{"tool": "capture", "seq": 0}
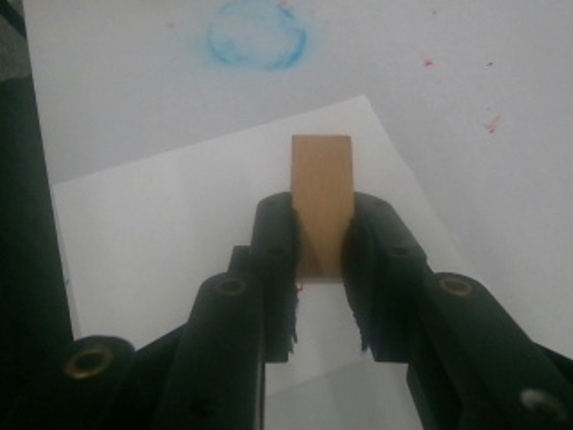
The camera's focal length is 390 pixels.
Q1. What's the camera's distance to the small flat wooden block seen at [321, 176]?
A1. Its depth is about 10cm.

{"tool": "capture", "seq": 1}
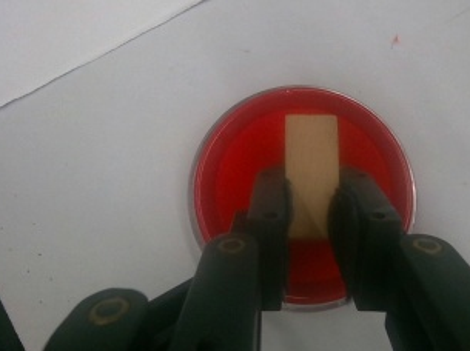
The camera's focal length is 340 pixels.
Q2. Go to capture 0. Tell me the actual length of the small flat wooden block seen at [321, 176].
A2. 4cm, roughly.

